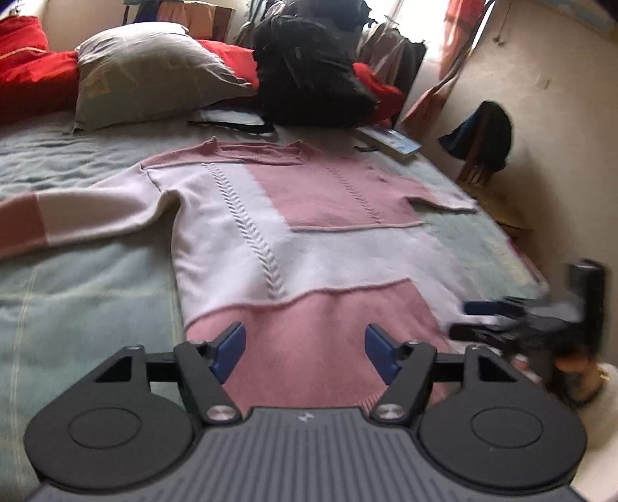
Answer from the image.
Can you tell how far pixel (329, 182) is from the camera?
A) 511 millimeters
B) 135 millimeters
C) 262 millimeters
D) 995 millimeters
A) 511 millimeters
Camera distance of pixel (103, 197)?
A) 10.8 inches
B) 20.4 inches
A) 10.8 inches
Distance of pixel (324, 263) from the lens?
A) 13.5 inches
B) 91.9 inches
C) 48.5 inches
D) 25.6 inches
A) 13.5 inches
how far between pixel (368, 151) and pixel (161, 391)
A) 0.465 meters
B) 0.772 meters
B) 0.772 meters
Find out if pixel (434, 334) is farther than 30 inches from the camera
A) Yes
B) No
B) No
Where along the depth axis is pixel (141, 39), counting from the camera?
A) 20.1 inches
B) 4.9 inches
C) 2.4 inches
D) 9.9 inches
A) 20.1 inches
